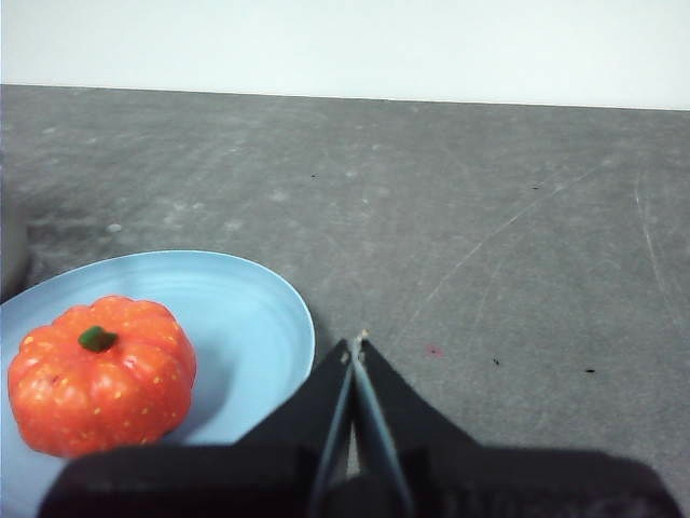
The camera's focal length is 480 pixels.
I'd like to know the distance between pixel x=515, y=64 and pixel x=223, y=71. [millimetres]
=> Approx. 432 mm
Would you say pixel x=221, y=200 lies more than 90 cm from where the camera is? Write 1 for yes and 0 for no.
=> 0
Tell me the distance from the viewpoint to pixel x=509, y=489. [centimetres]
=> Approx. 5.3 cm
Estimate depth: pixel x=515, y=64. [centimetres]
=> Approx. 68.5 cm
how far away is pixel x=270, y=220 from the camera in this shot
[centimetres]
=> Approx. 42.8 cm
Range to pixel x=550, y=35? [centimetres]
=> Approx. 65.9 cm
